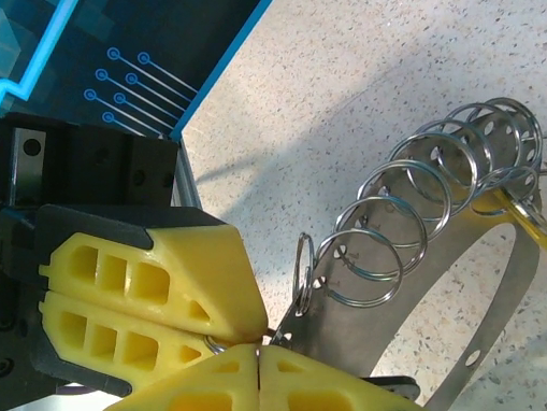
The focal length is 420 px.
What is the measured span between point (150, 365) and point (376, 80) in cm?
27.7

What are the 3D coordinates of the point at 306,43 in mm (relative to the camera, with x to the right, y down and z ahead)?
(34, -166, 435)

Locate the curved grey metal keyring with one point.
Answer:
(446,250)

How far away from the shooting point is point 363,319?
0.13 metres

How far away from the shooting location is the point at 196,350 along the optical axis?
0.11m

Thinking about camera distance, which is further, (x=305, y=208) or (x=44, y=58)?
(x=44, y=58)

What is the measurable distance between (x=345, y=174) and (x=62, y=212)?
221 millimetres

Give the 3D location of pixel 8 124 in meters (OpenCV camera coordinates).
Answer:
(-0.088, -0.027, 0.134)

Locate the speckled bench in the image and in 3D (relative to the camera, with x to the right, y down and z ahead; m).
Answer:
(425,45), at (0.106, -0.112, 0.300)

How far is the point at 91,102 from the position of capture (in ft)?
2.07

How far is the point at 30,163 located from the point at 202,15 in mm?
542

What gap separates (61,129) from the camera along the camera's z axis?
5.72 inches

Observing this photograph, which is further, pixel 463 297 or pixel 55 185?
pixel 463 297

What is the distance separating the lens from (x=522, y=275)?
7.45 inches

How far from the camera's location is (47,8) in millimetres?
547

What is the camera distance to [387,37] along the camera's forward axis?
1.106 ft

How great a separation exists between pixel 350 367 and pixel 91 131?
4.72 inches

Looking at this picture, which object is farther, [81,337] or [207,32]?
[207,32]

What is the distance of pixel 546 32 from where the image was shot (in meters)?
0.23
